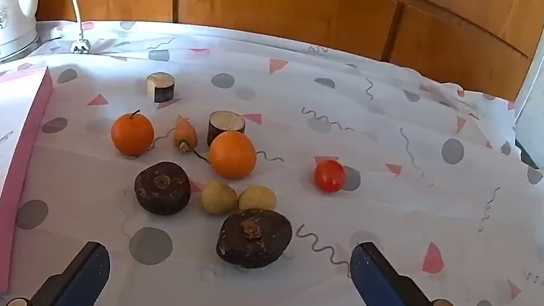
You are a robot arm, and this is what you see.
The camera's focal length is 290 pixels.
nearer the camera, the dark brown fruit at (162, 186) or the small red tomato at (329, 173) = The dark brown fruit.
the dark brown fruit at (162, 186) physical width = 41 mm.
